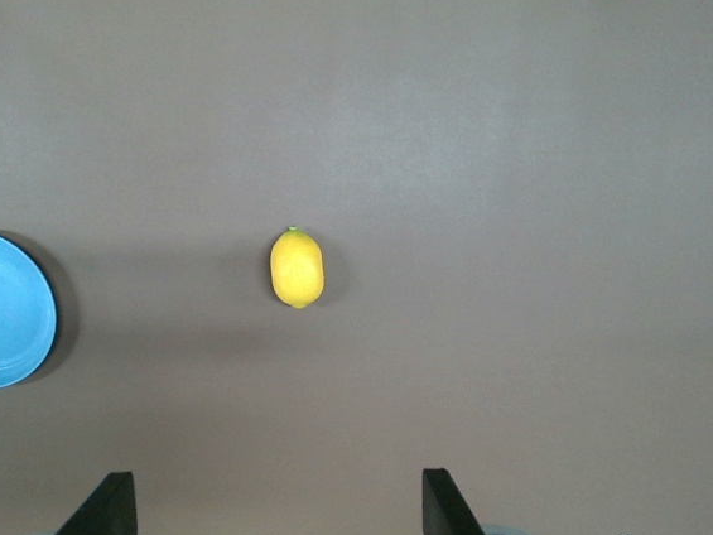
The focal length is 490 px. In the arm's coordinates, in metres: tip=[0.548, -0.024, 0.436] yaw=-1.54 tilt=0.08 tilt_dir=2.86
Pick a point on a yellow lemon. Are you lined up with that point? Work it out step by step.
Yellow lemon: pixel (298, 268)
Where the gripper would land: (307, 284)
Gap right in the picture ≈ -0.010 m
Gap up in the picture ≈ 0.018 m
Picture right, in the arm's axes = (cos(yaw), sin(yaw)) = (cos(-1.54), sin(-1.54)) = (0.031, -1.000)
Picture up, in the arm's axes = (-sin(yaw), cos(yaw)) = (1.000, 0.031)
Move = gap right × picture right + gap up × picture up = -0.010 × (0.031, -1.000) + 0.018 × (1.000, 0.031) = (0.018, 0.011) m
New position = tip + move = (0.548, -0.024) + (0.018, 0.011) = (0.566, -0.013) m
Length of the move = √(0.018² + 0.011²) = 0.021 m
Lined up (within 0.02 m)? 0.021 ≥ 0.02, so no
